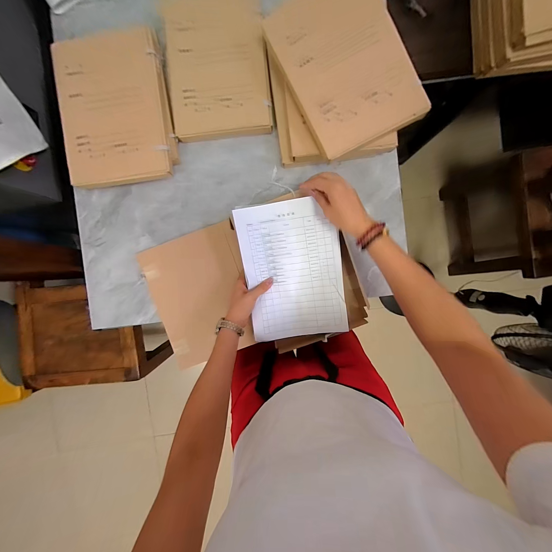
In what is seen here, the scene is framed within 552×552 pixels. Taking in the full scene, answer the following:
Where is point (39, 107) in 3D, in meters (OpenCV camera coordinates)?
(-0.614, -0.437, 0.614)

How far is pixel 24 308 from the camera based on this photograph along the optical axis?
0.952 m

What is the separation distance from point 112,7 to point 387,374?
1210mm

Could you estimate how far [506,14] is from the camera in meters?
0.500

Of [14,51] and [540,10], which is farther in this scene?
[14,51]

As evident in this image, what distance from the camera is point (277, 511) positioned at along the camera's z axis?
199 mm

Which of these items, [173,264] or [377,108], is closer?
[377,108]

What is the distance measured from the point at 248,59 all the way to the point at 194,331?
0.653 m

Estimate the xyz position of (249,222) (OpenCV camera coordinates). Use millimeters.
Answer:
(-57, -114, 500)

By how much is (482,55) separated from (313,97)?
46.0 cm

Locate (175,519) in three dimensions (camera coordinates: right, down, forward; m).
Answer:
(-0.116, 0.281, 0.272)

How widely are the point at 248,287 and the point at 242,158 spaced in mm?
312

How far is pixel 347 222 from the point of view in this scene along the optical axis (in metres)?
0.410

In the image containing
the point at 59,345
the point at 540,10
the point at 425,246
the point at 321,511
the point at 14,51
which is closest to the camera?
the point at 321,511

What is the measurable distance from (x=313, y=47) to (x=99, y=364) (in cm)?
122.6

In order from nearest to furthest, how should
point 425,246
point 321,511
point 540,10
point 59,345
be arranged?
point 321,511 → point 540,10 → point 59,345 → point 425,246

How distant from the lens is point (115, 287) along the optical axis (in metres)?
0.602

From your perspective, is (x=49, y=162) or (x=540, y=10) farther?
(x=49, y=162)

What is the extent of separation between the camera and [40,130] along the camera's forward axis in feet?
1.950

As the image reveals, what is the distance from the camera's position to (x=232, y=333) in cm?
47.0

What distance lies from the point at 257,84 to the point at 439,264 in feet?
4.527

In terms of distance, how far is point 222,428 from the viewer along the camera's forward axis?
398 mm

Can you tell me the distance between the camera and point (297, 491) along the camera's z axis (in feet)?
0.698
